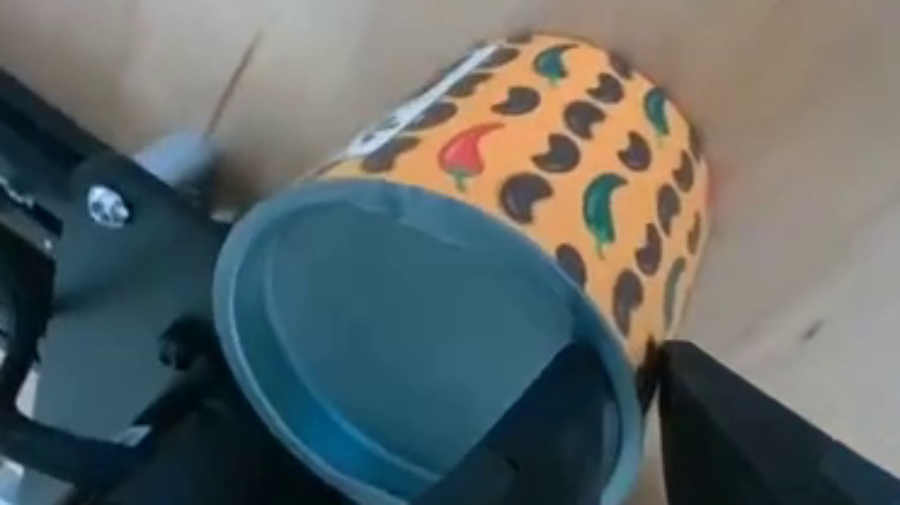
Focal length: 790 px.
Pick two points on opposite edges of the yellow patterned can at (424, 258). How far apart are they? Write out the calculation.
Physical size ≈ 5.8 cm
Opposite edges: (258, 207), (671, 334)
Size in the image = √((671 - 258)² + (334 - 207)²) = 432 px
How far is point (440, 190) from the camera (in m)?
0.095
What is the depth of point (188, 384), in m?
0.172
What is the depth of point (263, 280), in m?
0.117
